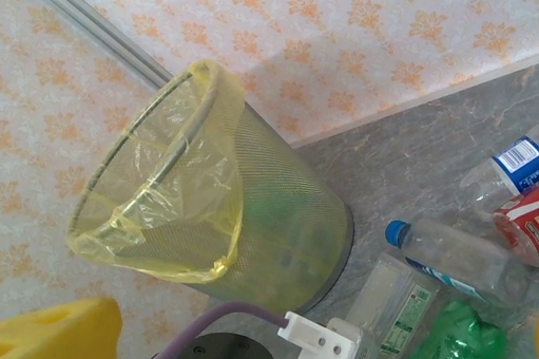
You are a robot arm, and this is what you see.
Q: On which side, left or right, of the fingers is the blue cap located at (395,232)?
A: right
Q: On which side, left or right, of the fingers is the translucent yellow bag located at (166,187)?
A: left
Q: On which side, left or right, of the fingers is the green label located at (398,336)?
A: right
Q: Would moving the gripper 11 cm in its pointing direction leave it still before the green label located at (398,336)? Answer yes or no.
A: yes
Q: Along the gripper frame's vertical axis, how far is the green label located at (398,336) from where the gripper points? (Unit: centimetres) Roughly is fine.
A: 26 cm down
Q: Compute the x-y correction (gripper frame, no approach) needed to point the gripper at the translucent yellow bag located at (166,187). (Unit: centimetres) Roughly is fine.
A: 15 cm left, then 11 cm down
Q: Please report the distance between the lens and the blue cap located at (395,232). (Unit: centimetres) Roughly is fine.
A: about 48 cm
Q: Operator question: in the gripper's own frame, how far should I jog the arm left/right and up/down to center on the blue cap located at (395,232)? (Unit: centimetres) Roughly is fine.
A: 8 cm right, then 21 cm down
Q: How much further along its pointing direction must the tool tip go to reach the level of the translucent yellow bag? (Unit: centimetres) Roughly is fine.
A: about 26 cm
